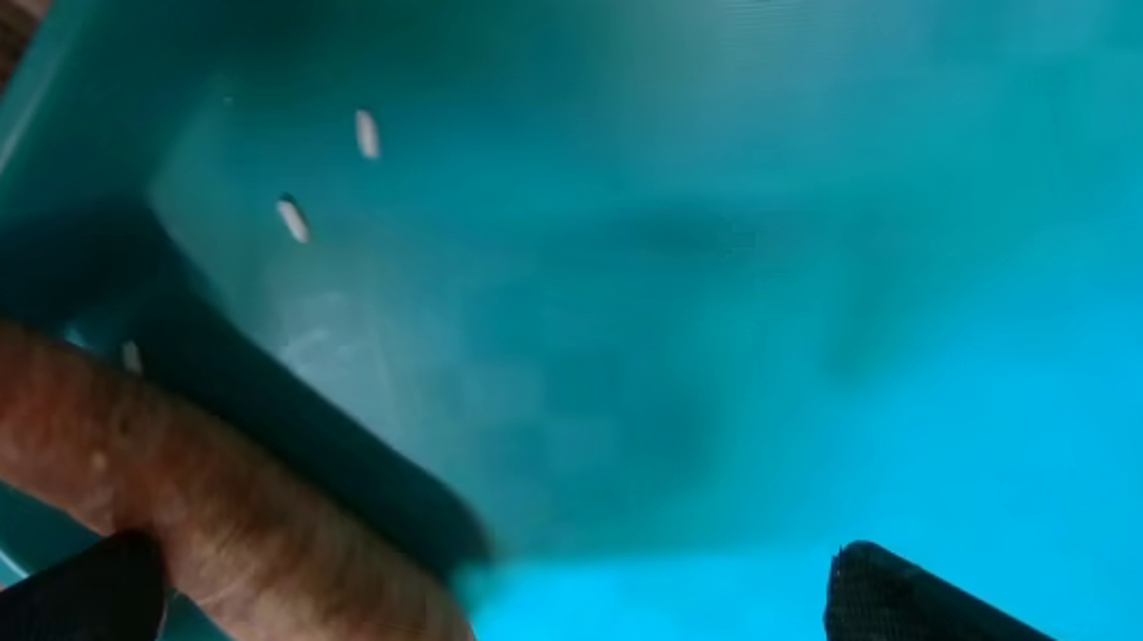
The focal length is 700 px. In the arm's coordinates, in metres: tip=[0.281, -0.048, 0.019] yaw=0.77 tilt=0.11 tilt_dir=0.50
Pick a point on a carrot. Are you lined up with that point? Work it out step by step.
Carrot: pixel (349, 622)
Spot straight below the gripper: (475, 448)
Error right in the image ≈ -0.020 m
Error up in the image ≈ -0.010 m
Image right, in the arm's axes = (cos(yaw), sin(yaw)) = (cos(0.77), sin(0.77)) = (0.718, 0.696)
Image up, in the arm's axes = (-sin(yaw), cos(yaw)) = (-0.696, 0.718)
Move = error right * image right + error up * image up = -0.020 * (0.718, 0.696) + (-0.010) * (-0.696, 0.718) = (-0.007, -0.021) m
Target = tip + move = (0.281, -0.048) + (-0.007, -0.021) = (0.274, -0.069) m
Length of the move = sqrt((-0.007)^2 + (-0.021)^2) = 0.022 m
Lined up (within 0.02 m)? 0.022 >= 0.02, so no
